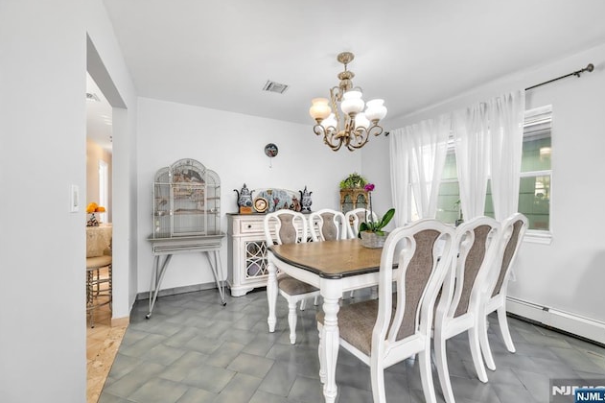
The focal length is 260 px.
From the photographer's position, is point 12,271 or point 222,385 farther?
point 222,385

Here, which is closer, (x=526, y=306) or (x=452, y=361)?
(x=452, y=361)

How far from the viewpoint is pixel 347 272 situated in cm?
148

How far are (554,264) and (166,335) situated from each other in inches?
145

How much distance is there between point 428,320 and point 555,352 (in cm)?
147

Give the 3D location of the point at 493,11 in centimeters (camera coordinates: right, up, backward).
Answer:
(132, 131, -175)

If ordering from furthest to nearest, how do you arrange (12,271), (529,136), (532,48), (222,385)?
(529,136), (532,48), (222,385), (12,271)

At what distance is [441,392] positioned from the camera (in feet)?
5.30

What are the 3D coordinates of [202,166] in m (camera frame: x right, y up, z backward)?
(-1.30, 0.46, -3.32)

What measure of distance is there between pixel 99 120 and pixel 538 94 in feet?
19.3

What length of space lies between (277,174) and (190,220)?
1470 mm

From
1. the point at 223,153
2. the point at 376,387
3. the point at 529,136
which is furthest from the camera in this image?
the point at 223,153

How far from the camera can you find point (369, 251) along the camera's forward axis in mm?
2063

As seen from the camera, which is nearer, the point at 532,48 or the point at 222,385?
the point at 222,385

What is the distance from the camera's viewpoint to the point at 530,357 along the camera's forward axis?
1939mm

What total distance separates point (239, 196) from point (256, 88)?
1433 mm

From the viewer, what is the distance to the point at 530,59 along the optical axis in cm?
238

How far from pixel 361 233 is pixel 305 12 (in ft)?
5.80

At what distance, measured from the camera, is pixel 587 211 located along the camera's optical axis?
2246 millimetres

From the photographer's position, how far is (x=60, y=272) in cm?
108

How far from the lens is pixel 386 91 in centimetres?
308

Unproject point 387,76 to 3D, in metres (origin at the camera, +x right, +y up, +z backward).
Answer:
(0.90, 1.33, -2.69)

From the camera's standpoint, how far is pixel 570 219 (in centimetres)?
234
